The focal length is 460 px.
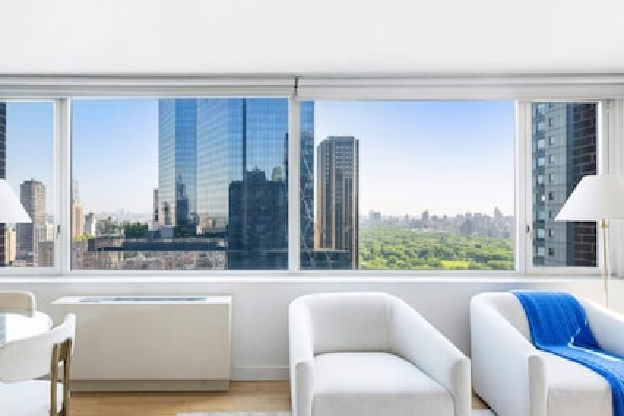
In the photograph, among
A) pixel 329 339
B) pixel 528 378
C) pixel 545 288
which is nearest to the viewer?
pixel 528 378

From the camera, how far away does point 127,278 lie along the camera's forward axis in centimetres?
352

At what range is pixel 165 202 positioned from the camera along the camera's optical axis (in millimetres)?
3678

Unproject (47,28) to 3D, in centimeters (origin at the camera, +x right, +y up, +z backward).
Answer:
(-153, 104, -259)

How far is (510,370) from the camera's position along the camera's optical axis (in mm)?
2545

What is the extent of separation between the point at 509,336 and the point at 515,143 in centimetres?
182

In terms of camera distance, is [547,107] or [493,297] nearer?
[493,297]

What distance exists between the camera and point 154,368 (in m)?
3.12

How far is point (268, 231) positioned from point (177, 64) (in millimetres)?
1431

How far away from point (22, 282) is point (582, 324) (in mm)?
3942

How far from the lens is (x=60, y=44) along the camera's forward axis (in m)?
2.83

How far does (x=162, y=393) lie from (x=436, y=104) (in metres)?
3.06

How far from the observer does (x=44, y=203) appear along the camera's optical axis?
11.8 feet

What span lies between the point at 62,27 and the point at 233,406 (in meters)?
2.54

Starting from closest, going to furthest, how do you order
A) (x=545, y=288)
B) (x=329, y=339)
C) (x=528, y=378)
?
(x=528, y=378), (x=329, y=339), (x=545, y=288)

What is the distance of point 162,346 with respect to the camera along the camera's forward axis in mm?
3121

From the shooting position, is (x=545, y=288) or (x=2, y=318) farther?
(x=545, y=288)

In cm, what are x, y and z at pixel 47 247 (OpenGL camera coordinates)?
(-215, -32, -358)

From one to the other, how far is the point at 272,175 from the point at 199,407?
1810 mm

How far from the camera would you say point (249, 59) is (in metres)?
3.17

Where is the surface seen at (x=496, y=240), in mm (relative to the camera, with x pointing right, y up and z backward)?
(1496, -266, -3813)

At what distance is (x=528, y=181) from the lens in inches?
149

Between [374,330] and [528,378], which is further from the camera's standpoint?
[374,330]
